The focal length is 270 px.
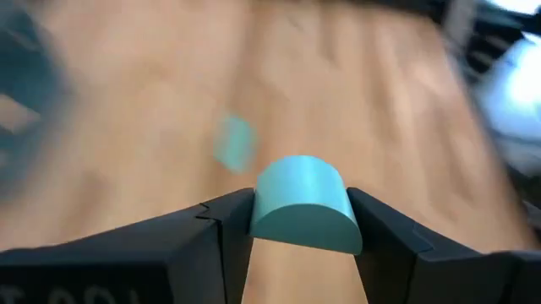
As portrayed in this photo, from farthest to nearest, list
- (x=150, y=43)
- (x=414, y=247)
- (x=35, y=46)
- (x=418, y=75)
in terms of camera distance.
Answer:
(x=418, y=75) > (x=150, y=43) > (x=35, y=46) > (x=414, y=247)

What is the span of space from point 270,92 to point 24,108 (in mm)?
305

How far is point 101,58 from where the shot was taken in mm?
400

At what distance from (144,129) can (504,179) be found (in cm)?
49.0

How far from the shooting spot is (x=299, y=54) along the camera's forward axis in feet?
1.53

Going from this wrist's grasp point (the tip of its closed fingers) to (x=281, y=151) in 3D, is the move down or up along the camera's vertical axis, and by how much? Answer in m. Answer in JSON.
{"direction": "up", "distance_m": 0.023}

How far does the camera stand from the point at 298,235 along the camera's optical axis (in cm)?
8.5

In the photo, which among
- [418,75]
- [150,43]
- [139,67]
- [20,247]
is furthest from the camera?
[418,75]

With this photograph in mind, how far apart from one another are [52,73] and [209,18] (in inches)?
10.20

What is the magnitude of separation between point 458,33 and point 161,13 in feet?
1.88

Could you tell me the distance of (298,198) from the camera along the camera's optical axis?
0.08 m

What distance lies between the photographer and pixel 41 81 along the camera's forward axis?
1.165 ft

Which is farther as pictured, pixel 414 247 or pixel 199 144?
pixel 199 144

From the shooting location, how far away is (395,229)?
70 millimetres

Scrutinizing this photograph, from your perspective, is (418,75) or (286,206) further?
(418,75)

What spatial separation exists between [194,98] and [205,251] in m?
0.35

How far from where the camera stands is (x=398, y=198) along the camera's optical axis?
1.107 feet

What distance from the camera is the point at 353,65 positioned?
0.47m

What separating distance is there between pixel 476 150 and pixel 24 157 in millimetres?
581

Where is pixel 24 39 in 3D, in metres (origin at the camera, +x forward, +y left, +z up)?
(0.316, 0.289, 0.135)

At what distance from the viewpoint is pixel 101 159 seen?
0.31 meters

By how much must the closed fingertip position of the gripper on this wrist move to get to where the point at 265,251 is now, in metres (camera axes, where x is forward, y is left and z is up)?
(0.171, 0.019, -0.080)

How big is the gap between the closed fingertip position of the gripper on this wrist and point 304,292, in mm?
194

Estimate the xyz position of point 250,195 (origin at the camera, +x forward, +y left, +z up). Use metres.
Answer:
(0.100, 0.008, -0.015)

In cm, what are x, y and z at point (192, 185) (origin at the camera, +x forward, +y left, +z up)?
(31.0, 9.2, -3.5)

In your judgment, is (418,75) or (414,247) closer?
(414,247)

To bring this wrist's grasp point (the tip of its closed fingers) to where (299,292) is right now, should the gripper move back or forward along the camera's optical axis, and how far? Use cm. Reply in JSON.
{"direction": "forward", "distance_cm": 15.5}
